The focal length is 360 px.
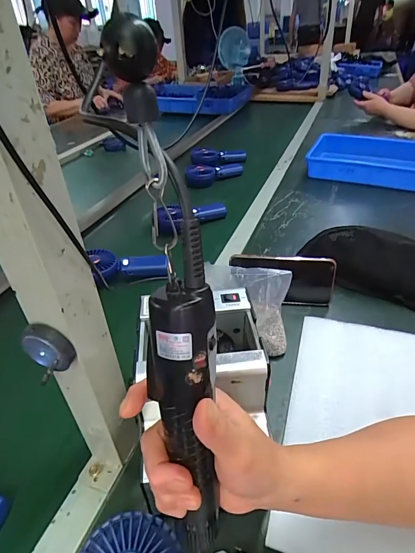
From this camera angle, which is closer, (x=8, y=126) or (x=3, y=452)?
(x=8, y=126)

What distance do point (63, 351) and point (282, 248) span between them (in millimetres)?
542

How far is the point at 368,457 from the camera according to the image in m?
0.300

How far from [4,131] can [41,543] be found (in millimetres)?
372

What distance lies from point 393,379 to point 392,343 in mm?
63

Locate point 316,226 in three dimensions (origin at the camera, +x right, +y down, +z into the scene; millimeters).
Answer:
(248, -112, 806)

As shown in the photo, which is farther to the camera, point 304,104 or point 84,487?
point 304,104

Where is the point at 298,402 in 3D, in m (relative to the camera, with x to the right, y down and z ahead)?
(0.115, 0.159, 0.450)

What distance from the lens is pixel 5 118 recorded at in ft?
0.606

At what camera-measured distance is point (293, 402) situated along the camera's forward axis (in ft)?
1.475

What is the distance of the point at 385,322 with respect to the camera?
0.571 m

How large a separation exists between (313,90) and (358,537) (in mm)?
2009

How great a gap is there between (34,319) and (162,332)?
12.9 centimetres

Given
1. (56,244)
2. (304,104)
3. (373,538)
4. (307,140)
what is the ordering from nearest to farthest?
(56,244), (373,538), (307,140), (304,104)

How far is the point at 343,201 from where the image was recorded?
908 millimetres

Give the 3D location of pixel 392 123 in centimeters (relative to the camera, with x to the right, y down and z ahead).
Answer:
(72.8, -60.3, 139.8)

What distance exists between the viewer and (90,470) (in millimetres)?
395

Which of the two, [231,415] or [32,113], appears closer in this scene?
[32,113]

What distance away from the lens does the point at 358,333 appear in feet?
1.761

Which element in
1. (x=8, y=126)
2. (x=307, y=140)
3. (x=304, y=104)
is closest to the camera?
(x=8, y=126)

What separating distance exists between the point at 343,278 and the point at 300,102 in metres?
1.508

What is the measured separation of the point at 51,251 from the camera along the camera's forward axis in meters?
0.238

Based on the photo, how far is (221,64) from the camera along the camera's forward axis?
88.41 inches
